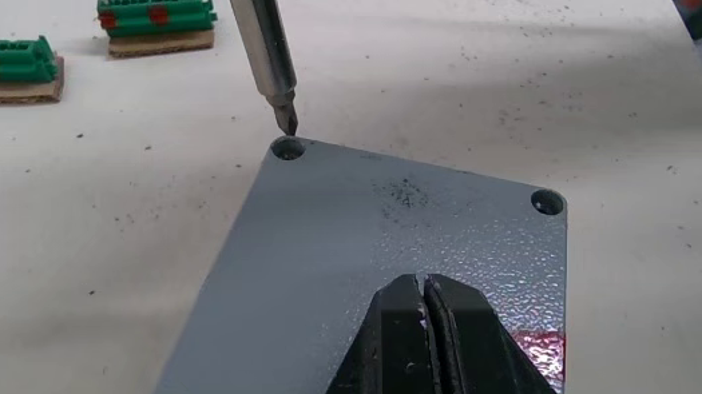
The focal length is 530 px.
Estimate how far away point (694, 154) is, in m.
0.214
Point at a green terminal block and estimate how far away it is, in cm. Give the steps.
Pixel: (161, 11)
Edge pixels: (98, 10), (211, 10)
Apparent span = 211 − 98 = 113 px
Actual span ≈ 4.5 cm
Distance = focal length × actual span / apparent span = 530 × 4.5 / 113 = 21.1 cm
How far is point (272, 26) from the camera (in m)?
0.103
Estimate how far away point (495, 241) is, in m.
0.115
